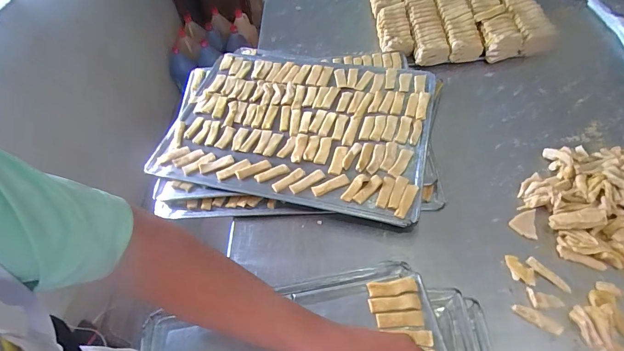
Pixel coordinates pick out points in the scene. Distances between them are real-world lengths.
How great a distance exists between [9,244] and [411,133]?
517 millimetres

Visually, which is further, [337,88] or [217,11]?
[217,11]

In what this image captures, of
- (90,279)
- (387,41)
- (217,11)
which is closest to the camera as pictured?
(90,279)

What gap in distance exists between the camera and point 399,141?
56.0 cm

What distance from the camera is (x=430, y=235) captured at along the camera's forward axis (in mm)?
483

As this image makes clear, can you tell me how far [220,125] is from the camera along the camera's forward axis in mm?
636

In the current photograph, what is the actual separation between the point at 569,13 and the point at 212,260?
93.9 cm

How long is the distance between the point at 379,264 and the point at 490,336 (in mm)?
147

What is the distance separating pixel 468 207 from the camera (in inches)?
20.06

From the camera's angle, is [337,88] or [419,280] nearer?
[419,280]

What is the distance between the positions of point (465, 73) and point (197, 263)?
24.75 inches

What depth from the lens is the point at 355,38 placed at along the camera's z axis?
807mm

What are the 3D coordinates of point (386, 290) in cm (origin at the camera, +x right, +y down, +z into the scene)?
(8.9, 13.9, 40.8)

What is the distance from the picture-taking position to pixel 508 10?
0.727 meters

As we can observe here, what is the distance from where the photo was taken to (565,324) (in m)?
0.396

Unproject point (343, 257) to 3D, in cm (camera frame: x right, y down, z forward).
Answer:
(4.4, 11.5, 47.1)

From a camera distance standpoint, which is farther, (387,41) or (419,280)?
(387,41)

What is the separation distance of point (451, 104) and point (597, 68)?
29.8 centimetres

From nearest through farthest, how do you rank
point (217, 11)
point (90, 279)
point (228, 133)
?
point (90, 279), point (228, 133), point (217, 11)

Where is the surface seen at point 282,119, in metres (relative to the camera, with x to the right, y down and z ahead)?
(-0.055, -0.105, 0.633)

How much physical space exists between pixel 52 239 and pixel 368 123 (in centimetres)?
47.1

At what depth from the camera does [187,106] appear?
680mm

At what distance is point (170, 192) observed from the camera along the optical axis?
0.562 meters
